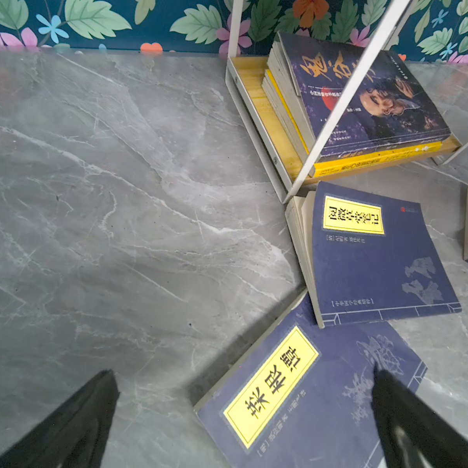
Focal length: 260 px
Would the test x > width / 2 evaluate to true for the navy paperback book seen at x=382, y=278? yes
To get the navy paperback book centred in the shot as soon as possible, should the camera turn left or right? right
